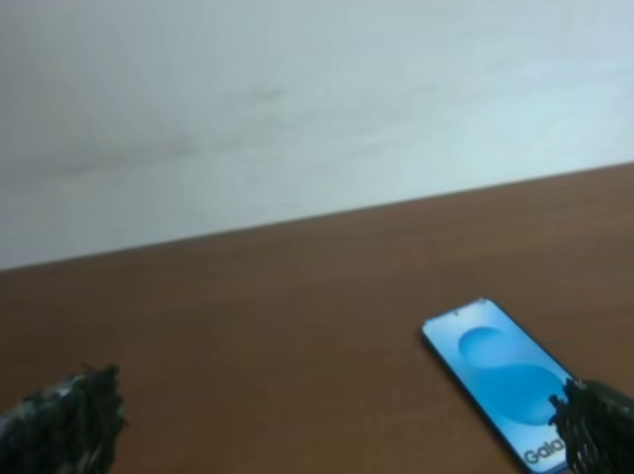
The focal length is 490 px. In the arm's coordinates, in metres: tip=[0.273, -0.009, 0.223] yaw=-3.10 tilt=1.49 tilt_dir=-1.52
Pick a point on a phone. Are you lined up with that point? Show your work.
Phone: pixel (508, 372)
Where the gripper would land if it went straight down: below the image
Offset right in the image ≈ 0.088 m
Offset up in the image ≈ 0.204 m
Image right, in the arm's axes = (cos(yaw), sin(yaw)) = (cos(-3.10), sin(-3.10)) = (-0.999, -0.042)
Image up, in the arm's axes = (-sin(yaw), cos(yaw)) = (0.042, -0.999)
Move = offset right × image right + offset up × image up = 0.088 × (-0.999, -0.042) + 0.204 × (0.042, -0.999) = (-0.079, -0.207) m
Target = tip + move = (0.273, -0.009) + (-0.079, -0.207) = (0.194, -0.216) m
Distance to move = √((-0.079)² + (-0.207)²) = 0.222 m
Lined up (within 0.02 m)? 0.222 ≥ 0.02, so no
